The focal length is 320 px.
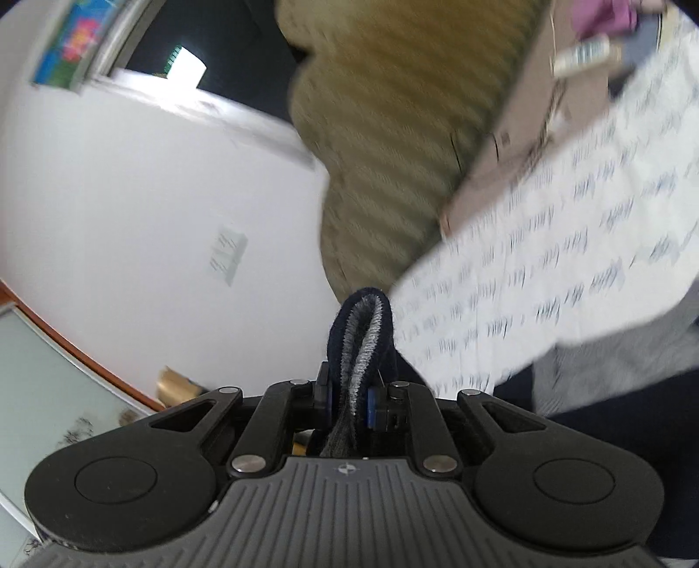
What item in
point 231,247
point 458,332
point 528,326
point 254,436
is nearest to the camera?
point 254,436

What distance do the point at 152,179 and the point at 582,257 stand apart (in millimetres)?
1118

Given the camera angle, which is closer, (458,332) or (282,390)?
(282,390)

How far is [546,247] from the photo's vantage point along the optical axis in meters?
0.324

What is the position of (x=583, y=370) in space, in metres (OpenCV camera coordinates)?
(0.204, 0.064, 0.217)

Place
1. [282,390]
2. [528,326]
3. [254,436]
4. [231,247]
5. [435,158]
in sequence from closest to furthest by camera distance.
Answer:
[254,436]
[282,390]
[528,326]
[435,158]
[231,247]

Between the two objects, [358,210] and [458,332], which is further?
[358,210]

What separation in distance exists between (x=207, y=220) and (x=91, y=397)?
95.3 cm

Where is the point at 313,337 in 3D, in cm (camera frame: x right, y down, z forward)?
(-9.4, 13.1, 100.1)

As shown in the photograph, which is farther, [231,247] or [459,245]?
[231,247]

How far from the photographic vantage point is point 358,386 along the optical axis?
0.112 meters

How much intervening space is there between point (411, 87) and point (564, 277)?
733 millimetres

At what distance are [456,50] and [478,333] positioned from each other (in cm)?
86.3

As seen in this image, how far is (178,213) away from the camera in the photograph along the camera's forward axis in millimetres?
916

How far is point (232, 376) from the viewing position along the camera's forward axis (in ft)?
3.446

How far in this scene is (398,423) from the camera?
0.091 meters

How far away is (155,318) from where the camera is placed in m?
1.010

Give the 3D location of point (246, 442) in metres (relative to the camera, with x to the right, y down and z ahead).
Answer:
(-0.021, 0.032, 0.063)

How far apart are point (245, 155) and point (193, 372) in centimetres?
75.5

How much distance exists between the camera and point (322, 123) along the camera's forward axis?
789mm

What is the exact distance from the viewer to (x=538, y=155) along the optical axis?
46.6cm

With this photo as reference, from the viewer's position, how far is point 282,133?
0.862 meters

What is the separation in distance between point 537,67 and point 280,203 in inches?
32.83
